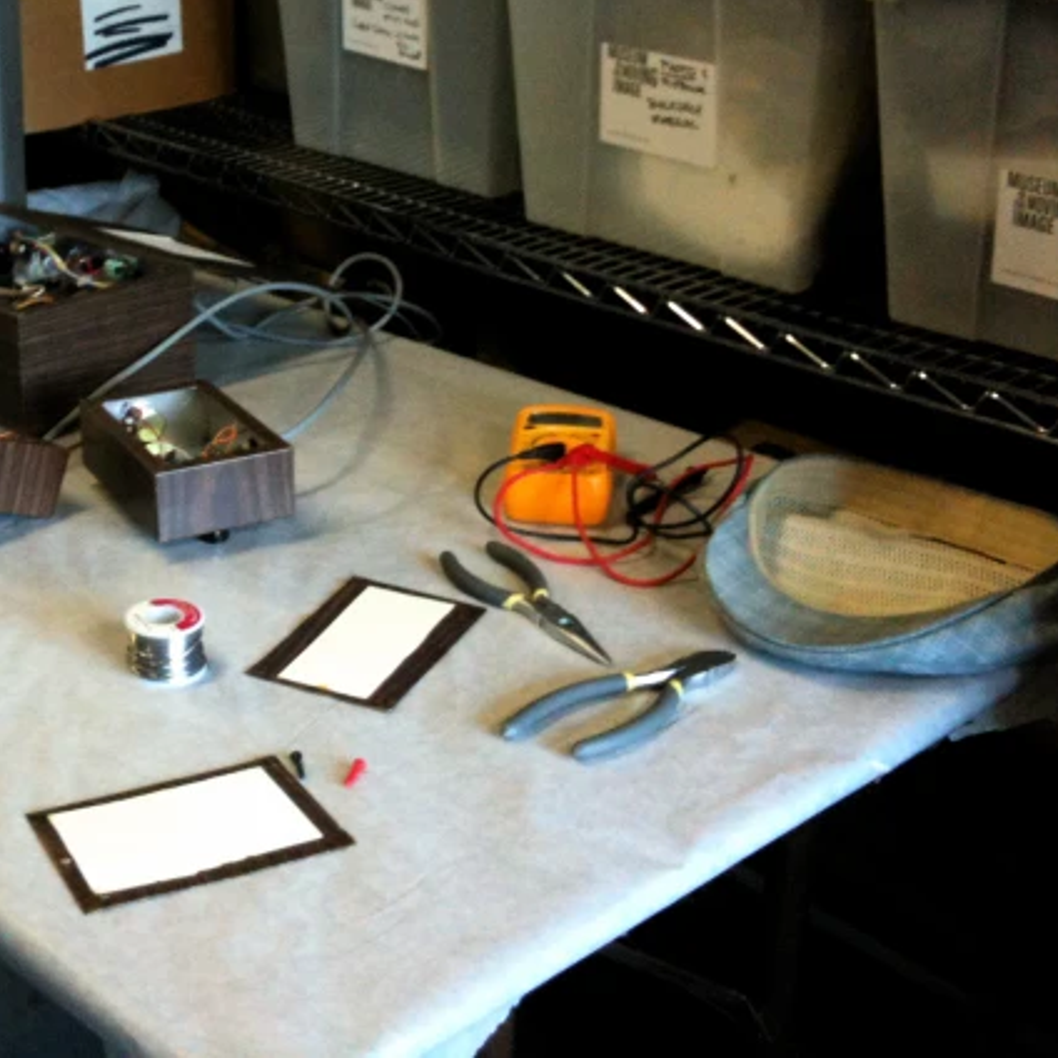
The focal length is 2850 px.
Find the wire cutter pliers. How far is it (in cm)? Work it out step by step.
Location: (622, 689)
Endpoints: (505, 737), (734, 662)
Size in the image = √((734 − 505)² + (737 − 662)²) = 241 px
Real size ≈ 19.4 cm
Distance from the camera = focal length × real size / size in the image = 2850 × 19.4 / 241 = 229.4 cm
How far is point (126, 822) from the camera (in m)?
2.194
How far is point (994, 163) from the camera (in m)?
2.505
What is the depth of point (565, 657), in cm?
238.2
